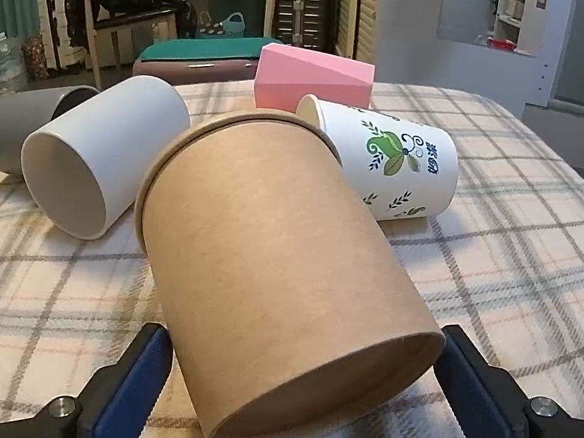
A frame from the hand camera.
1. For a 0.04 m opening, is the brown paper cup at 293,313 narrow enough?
no
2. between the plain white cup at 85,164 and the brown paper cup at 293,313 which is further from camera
The plain white cup.
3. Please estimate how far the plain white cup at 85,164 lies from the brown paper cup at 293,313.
I get 5.5 in.
